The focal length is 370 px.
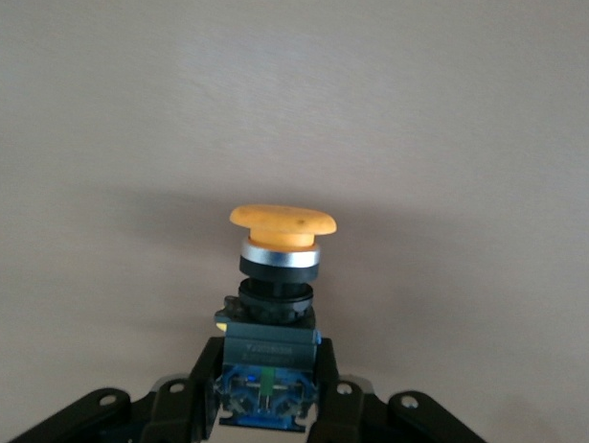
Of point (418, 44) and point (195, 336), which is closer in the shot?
point (418, 44)

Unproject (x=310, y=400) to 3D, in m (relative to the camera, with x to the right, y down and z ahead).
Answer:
(0.006, 0.064, 0.131)

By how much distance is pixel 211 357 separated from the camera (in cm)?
13.9

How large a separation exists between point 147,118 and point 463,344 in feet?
0.712

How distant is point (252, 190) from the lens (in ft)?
0.658

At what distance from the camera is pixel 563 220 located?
0.200 meters

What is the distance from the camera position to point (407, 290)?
8.19 inches

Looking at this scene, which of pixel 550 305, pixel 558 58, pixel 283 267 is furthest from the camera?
pixel 550 305

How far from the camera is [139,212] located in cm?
20.4

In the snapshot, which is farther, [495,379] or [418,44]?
[495,379]

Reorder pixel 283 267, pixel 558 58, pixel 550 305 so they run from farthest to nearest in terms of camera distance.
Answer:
1. pixel 550 305
2. pixel 558 58
3. pixel 283 267

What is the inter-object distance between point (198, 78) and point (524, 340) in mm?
233

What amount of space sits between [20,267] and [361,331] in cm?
19.9

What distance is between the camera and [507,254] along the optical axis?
204 mm

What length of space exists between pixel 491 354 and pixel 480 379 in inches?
0.67

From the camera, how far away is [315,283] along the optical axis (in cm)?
20.8

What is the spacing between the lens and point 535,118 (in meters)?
0.191

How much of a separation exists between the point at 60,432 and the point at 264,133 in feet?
0.490

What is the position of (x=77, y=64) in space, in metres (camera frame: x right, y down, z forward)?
(-0.113, -0.081, 0.192)

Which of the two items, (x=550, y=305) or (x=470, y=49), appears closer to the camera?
(x=470, y=49)

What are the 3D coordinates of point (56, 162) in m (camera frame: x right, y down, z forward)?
(-0.129, -0.032, 0.200)

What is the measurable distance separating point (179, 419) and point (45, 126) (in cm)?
17.6

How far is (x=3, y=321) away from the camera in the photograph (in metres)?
0.216
